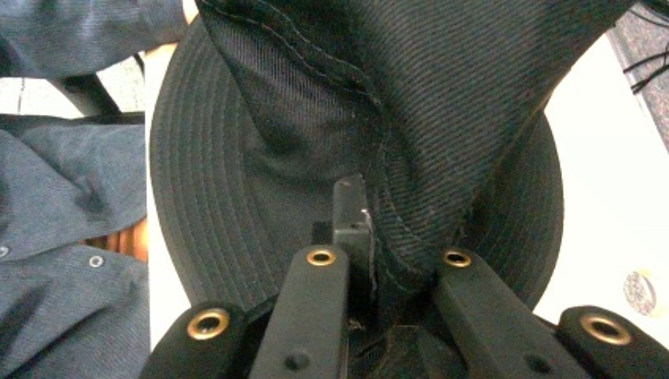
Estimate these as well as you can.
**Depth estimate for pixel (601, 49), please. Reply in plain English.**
It's roughly 456 millimetres from the lens.

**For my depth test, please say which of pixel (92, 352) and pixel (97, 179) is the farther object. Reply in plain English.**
pixel (97, 179)

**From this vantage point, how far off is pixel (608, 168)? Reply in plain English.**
Its depth is about 411 millimetres.

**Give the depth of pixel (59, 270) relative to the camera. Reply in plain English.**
That's 371 millimetres.

